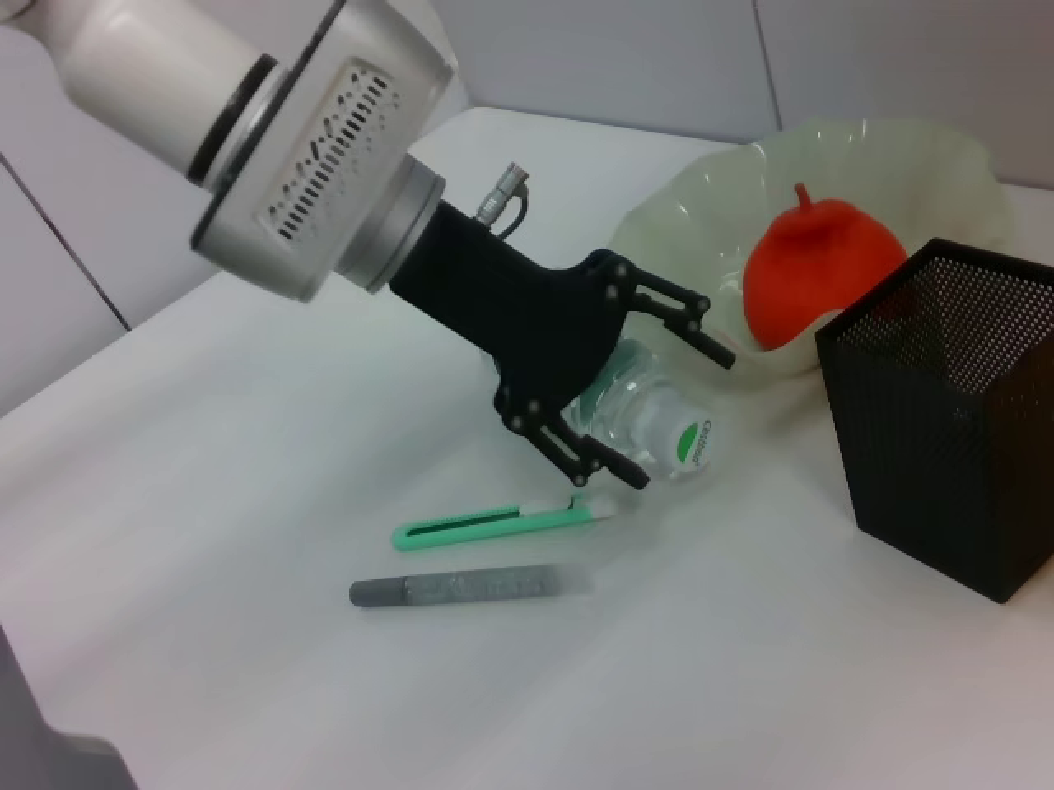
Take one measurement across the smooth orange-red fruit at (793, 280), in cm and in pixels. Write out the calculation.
Real size ≈ 8.2 cm
Opposite edges: (748, 326), (862, 212)
Apparent size = √((862 − 748)² + (326 − 212)²) = 161 px
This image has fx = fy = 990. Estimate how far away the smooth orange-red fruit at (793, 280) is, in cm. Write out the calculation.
Distance = focal length × real size / apparent size = 990 × 8.2 / 161 = 50.4 cm
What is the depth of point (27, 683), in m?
0.570
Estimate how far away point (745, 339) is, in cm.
57.0
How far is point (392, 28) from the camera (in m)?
0.346
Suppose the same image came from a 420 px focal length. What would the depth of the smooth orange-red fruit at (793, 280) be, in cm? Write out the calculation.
Distance = focal length × real size / apparent size = 420 × 8.2 / 161 = 21.4 cm
